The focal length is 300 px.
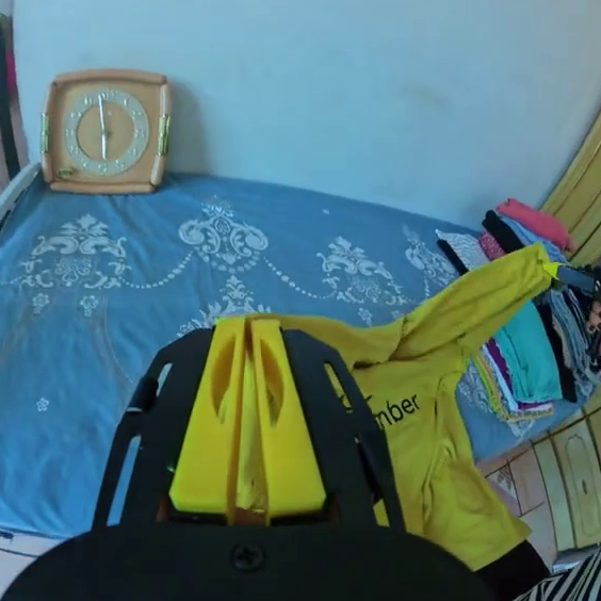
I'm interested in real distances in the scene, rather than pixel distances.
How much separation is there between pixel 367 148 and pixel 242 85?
61.4 centimetres

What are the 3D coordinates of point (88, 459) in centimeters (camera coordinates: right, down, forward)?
(-40.3, 30.7, 42.9)

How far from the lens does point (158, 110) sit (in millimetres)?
880

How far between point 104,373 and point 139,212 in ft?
2.003

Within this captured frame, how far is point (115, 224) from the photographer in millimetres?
852

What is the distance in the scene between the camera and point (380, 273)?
114.7 cm

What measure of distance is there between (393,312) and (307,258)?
0.352 metres

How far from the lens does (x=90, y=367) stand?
55.0cm

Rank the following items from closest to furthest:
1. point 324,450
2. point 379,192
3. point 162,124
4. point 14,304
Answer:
point 324,450
point 14,304
point 162,124
point 379,192

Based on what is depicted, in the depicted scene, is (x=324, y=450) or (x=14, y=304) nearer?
(x=324, y=450)

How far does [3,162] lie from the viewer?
77.7 cm

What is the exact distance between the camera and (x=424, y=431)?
73.5cm

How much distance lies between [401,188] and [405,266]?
1.692 feet

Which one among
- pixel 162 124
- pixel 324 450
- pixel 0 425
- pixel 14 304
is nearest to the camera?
pixel 324 450

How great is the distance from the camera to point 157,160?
963mm

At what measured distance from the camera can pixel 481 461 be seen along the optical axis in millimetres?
779

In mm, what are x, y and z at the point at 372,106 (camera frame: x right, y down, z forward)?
(334, -833, 1145)

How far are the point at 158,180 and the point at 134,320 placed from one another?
1.993 ft

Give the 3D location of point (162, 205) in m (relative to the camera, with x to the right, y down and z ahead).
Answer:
(-0.487, -0.357, 0.982)

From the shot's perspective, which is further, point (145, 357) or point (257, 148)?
point (257, 148)

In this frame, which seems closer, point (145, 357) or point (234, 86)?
point (145, 357)

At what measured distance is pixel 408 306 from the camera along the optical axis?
1.078m

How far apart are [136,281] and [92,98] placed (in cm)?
74.1
